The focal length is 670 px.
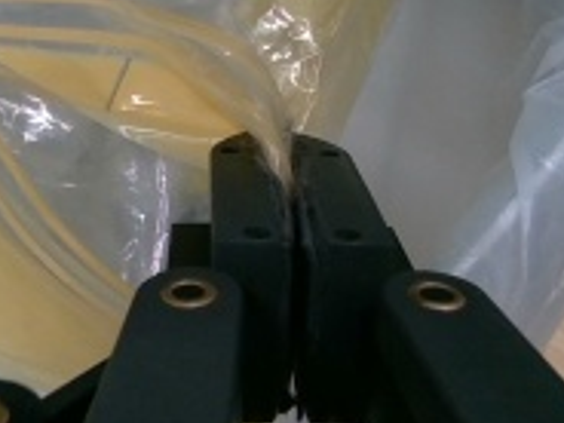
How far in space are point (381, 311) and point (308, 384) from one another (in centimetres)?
1.5

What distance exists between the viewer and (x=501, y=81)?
0.191 metres

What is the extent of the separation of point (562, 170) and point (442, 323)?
77 millimetres

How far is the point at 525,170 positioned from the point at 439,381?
0.271 feet

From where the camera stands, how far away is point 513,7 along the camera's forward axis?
18.3 centimetres

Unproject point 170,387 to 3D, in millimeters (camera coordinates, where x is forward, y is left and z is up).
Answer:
(60, 10, -16)

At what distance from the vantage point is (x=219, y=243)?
8.2cm

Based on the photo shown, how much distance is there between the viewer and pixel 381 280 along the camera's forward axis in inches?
3.26

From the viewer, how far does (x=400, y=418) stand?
7.7 centimetres

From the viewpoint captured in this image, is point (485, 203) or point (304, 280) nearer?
point (304, 280)

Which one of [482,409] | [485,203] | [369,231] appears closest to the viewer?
[482,409]

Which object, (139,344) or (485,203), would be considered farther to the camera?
(485,203)

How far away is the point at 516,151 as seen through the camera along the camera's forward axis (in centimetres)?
14.0

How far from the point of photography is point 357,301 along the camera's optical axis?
0.083m

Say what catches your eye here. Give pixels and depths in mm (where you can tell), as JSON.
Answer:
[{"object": "clear bag", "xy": [32, 170]}, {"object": "liner", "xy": [553, 78], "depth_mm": 154}]

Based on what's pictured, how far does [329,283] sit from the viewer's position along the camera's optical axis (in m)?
0.082

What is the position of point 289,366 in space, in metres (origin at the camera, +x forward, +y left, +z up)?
(0.087, -0.001, -0.020)

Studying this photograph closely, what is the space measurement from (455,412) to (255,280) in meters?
0.030
